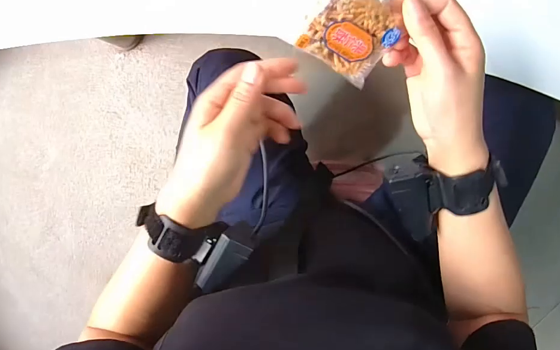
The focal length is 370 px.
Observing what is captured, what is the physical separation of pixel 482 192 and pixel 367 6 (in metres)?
0.166

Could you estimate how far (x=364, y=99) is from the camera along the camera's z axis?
0.870 metres

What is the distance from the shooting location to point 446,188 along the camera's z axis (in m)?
0.283

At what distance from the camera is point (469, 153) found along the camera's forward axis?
25.8 cm

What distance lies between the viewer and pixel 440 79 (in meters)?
0.241

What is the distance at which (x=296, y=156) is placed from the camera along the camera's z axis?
54.5 cm

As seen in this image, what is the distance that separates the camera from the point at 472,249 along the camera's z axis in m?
0.288

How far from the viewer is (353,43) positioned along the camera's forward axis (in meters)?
0.260

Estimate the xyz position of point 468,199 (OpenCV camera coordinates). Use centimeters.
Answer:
(15.2, 1.7, 26.8)

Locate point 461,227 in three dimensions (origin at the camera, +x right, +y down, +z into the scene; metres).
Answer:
(0.162, 0.042, 0.293)

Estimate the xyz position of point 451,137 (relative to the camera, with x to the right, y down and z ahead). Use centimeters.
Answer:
(13.2, -2.9, 25.9)

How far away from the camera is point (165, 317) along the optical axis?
30.8 cm

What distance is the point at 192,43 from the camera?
873 mm
